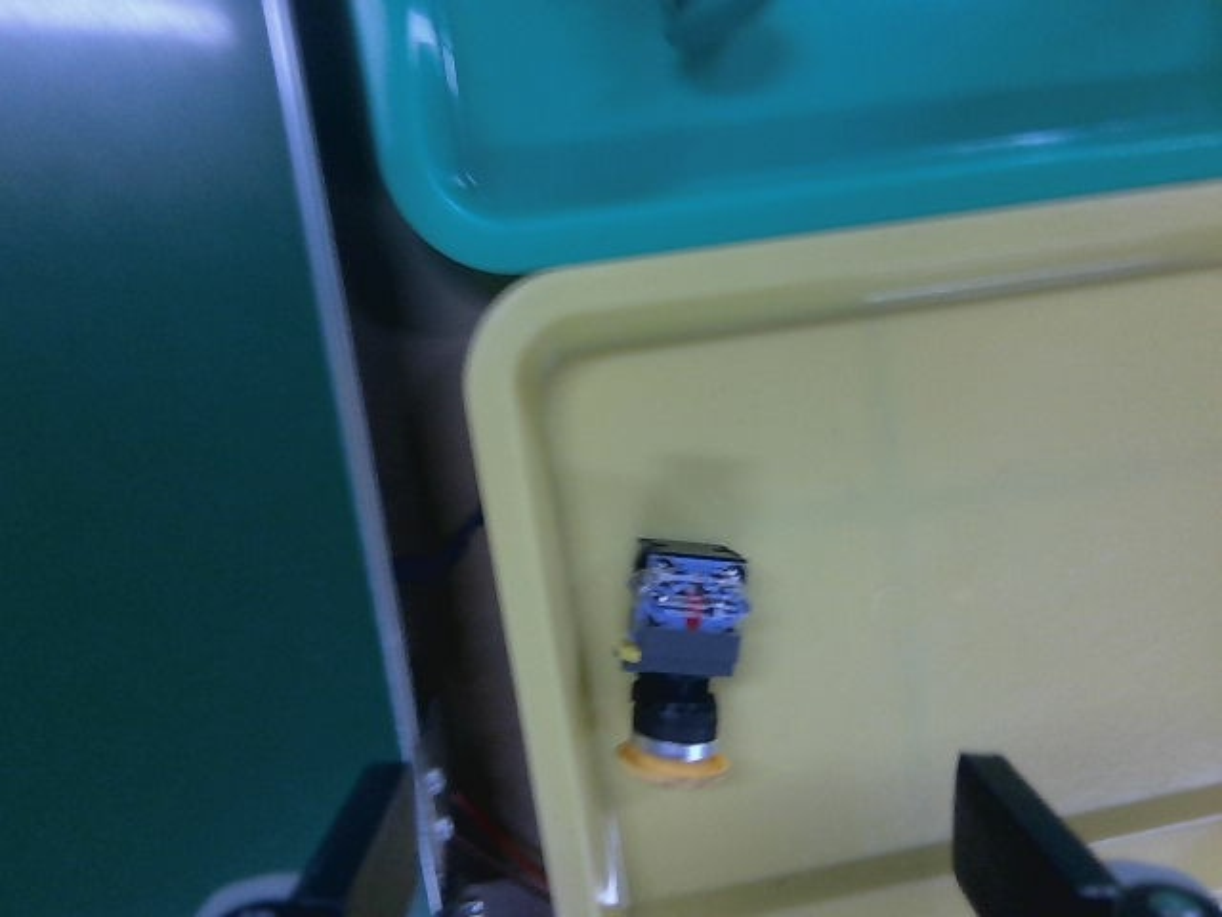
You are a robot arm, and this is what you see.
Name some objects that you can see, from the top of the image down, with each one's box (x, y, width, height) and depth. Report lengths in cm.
- teal plastic tray: [349, 0, 873, 273], 28.6 cm
- beige plastic tray: [468, 185, 754, 732], 31.6 cm

